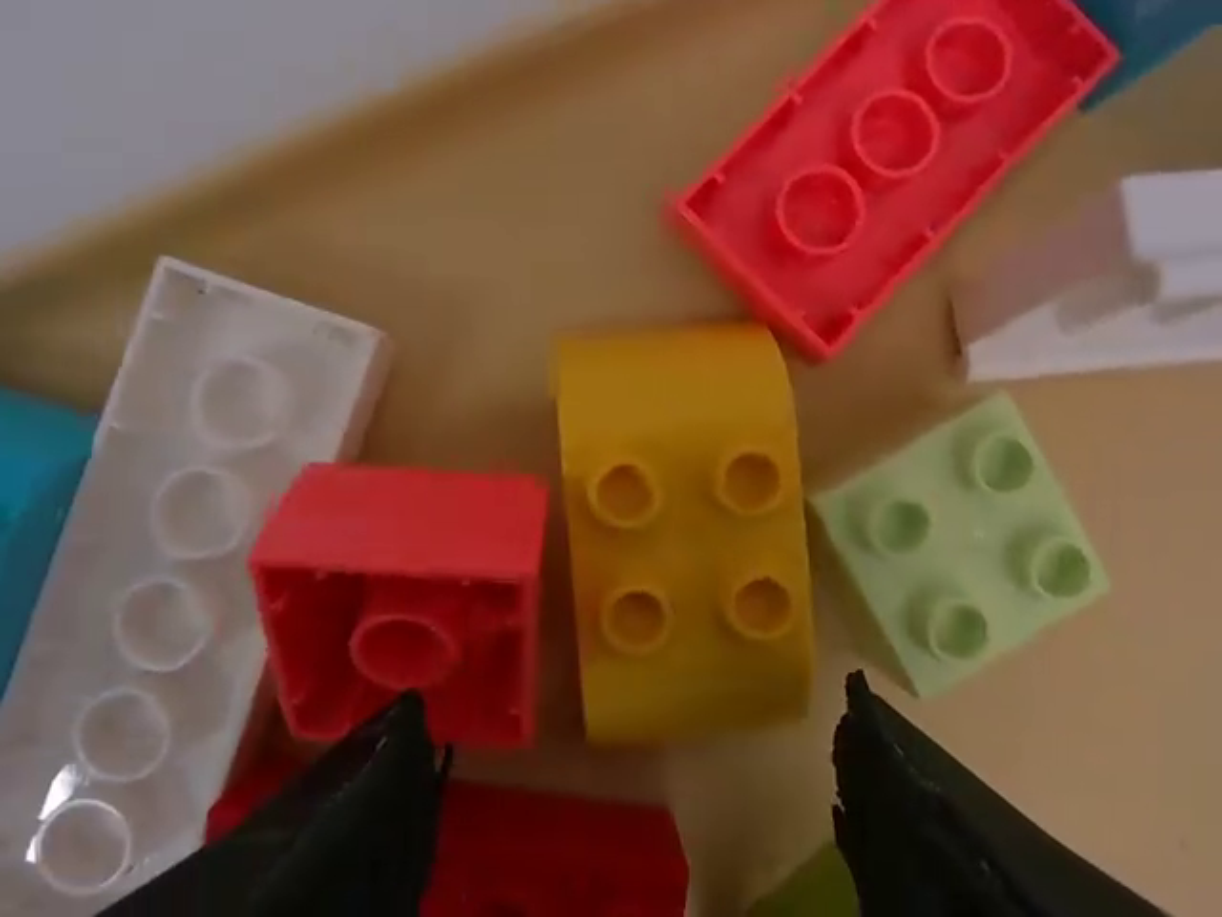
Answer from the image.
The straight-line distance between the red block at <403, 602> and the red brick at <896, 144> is 96 mm.
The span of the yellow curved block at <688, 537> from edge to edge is 31 mm.
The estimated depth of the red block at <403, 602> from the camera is 86 mm.
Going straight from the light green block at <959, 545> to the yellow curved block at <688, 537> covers 37 mm.
